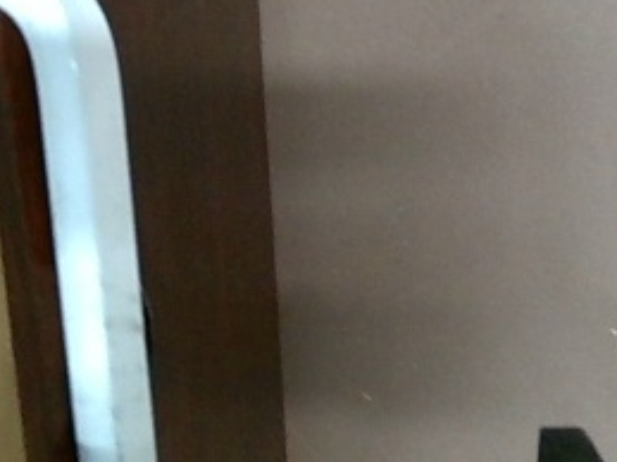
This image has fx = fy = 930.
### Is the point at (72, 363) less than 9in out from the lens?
yes

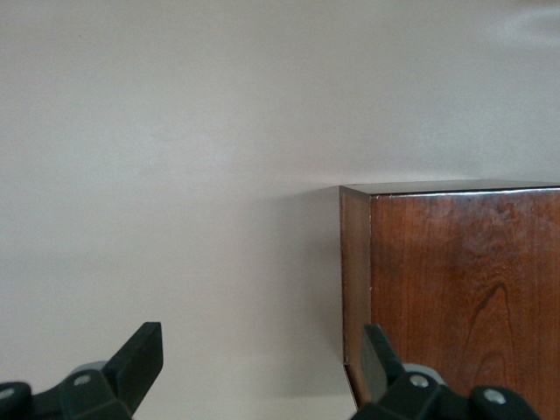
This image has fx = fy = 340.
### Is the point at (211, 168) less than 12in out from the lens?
no

